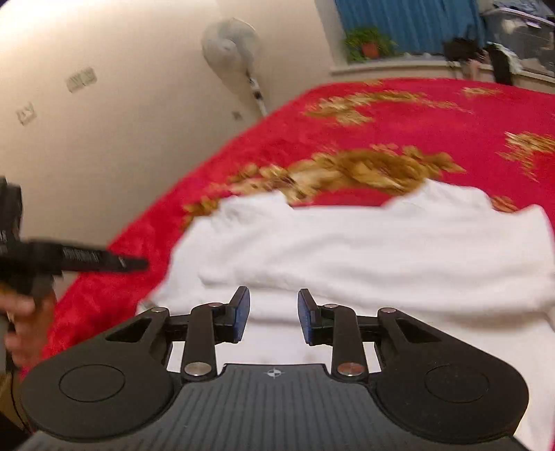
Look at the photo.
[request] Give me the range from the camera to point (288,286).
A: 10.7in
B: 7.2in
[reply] A
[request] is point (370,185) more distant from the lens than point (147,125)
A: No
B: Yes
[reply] A
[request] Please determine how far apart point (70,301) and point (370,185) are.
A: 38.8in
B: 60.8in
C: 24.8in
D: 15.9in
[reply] C
